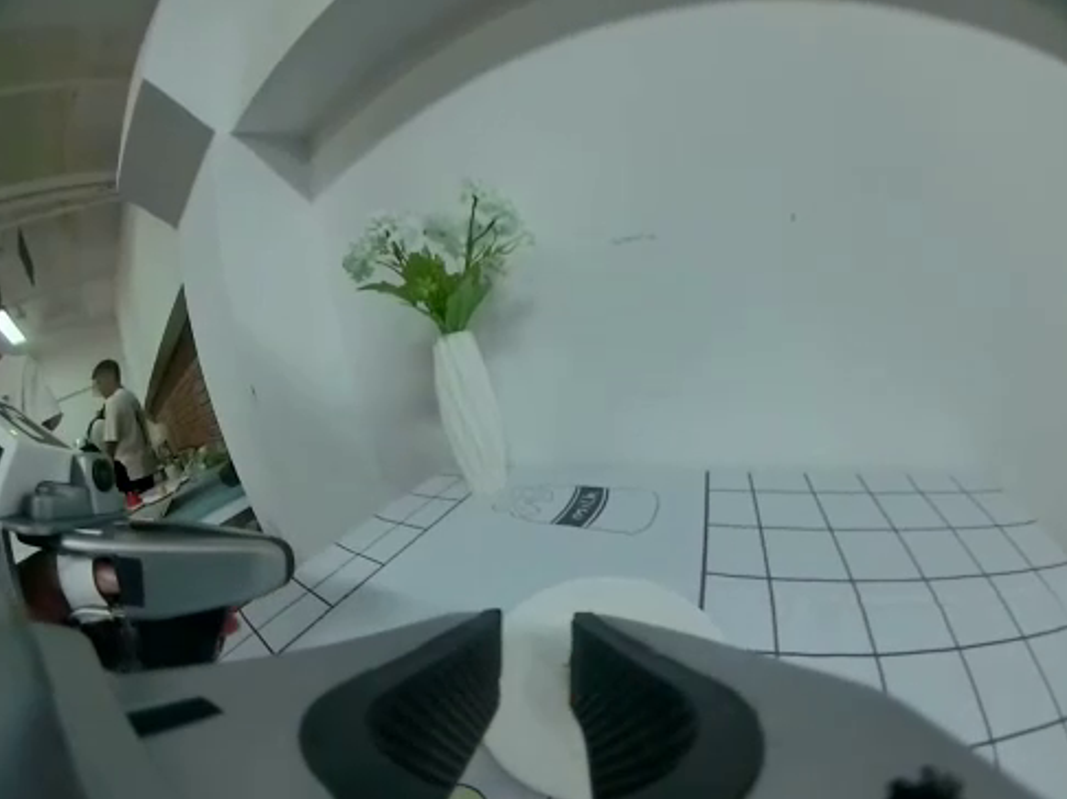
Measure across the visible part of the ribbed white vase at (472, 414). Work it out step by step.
Physical span ≈ 7.4 cm
Edges: (442, 423), (499, 408)
Span in pixels = √((499 − 442)² + (423 − 408)²) = 59 px
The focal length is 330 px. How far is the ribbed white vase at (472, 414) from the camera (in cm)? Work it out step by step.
Depth = focal length × physical span / span in pixels = 330 × 7.4 / 59 = 41.4 cm
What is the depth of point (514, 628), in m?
0.216
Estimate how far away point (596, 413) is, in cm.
43.7
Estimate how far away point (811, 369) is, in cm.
30.1
